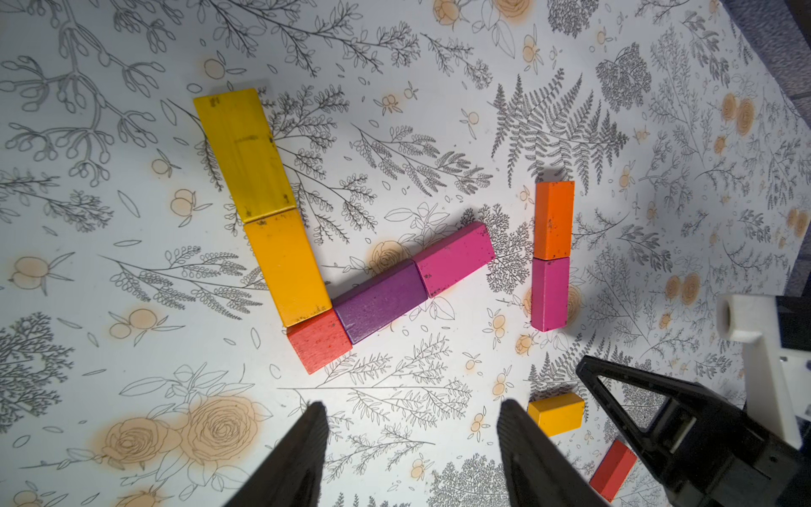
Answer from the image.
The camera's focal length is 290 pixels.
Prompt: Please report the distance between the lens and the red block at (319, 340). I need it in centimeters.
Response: Depth: 17.7 cm.

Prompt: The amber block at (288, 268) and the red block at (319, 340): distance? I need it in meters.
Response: Roughly 0.047 m in a straight line.

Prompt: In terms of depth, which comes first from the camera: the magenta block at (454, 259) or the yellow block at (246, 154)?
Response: The yellow block is in front.

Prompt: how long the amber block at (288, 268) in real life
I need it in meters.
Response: About 0.060 m.

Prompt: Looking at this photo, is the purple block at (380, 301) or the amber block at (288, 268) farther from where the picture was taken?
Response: The purple block is the more distant one.

